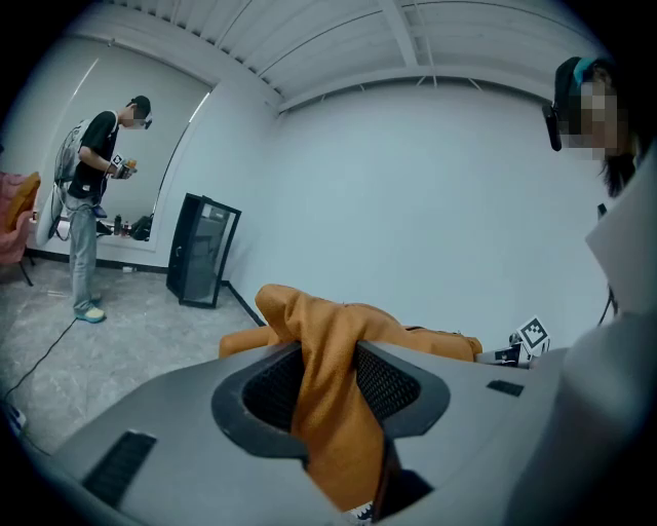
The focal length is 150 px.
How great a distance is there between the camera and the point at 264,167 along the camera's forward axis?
1.787 m

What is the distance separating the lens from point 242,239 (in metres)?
1.832

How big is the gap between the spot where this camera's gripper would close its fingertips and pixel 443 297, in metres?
0.853

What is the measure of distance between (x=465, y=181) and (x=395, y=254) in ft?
2.038

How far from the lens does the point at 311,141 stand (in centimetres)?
137.7

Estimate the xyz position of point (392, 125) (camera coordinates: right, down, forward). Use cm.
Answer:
(49.1, -109.0, 92.3)

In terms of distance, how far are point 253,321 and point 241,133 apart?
2.402 metres

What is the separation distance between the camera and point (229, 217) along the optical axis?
1.277 metres

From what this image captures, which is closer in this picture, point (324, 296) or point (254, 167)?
point (324, 296)

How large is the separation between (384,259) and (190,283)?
1716mm

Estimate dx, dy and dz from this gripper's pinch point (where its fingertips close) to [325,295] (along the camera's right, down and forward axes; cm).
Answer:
(-3.5, 16.0, 97.5)

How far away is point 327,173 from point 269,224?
79.2 cm

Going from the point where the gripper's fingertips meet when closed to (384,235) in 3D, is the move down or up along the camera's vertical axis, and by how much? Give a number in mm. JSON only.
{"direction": "up", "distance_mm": 235}

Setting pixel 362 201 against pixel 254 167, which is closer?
pixel 362 201

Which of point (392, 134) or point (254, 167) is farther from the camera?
point (254, 167)

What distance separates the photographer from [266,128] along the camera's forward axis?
173.3 cm

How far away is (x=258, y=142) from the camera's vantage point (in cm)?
174.4

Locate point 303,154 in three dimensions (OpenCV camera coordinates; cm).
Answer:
(-27.5, -115.6, 141.1)

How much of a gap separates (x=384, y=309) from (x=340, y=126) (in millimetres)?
1639

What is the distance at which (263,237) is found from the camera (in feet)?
5.180

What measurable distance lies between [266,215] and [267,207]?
0.331ft

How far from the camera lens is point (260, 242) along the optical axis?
160.6 centimetres

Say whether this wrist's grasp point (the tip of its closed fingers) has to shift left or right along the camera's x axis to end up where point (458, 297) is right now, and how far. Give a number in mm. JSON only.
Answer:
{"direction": "right", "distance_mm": 662}

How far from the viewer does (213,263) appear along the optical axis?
51.23 inches

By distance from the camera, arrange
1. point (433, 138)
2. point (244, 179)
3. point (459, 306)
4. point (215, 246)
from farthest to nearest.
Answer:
point (244, 179) → point (215, 246) → point (433, 138) → point (459, 306)

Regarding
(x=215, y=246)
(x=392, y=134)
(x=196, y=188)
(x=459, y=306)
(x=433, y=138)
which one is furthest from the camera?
(x=196, y=188)

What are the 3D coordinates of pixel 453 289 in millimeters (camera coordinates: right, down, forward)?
(648, 126, 687)
